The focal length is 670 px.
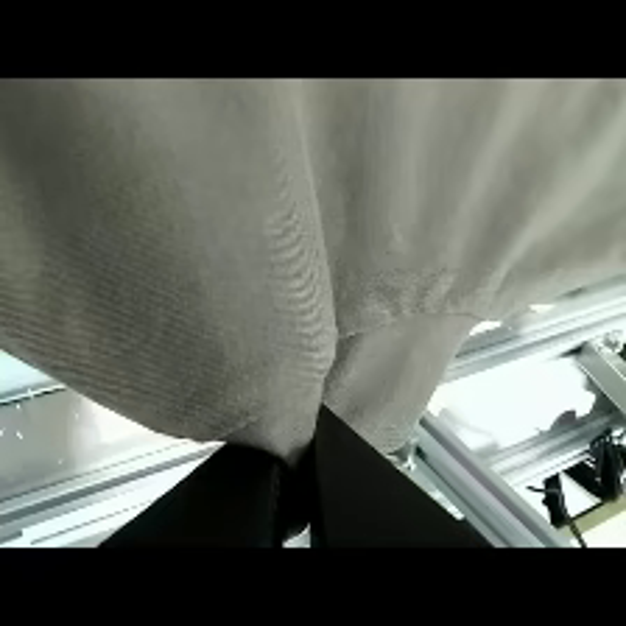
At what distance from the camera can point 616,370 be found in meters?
0.44

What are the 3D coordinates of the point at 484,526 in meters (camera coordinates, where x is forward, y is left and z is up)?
(0.307, -0.088, -0.093)

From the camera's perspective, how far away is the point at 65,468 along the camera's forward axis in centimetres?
29.3

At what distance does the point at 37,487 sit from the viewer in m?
0.29

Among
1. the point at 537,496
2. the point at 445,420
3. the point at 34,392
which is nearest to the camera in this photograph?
the point at 34,392

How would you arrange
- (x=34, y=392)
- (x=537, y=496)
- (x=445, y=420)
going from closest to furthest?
(x=34, y=392) → (x=445, y=420) → (x=537, y=496)

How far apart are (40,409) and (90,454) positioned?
3.8 centimetres

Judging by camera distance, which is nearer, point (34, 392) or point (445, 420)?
point (34, 392)

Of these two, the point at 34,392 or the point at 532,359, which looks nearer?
the point at 34,392

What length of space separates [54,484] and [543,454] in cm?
41.0

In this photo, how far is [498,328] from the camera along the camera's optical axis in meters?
0.42

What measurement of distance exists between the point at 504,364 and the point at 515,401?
52 mm

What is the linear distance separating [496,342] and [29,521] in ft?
0.95

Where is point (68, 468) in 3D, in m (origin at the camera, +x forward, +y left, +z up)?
(0.295, 0.098, -0.063)

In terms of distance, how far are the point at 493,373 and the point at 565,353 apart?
0.214 ft

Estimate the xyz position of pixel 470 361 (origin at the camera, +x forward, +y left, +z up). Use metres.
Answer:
(0.422, -0.113, -0.024)

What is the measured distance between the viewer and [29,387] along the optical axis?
262mm

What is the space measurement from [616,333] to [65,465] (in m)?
0.39

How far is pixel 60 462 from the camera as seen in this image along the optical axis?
290 millimetres

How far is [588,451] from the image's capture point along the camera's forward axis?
59.0cm

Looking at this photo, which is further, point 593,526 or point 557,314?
point 593,526

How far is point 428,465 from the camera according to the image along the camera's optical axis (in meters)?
0.35

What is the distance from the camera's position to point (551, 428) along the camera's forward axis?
0.54 meters
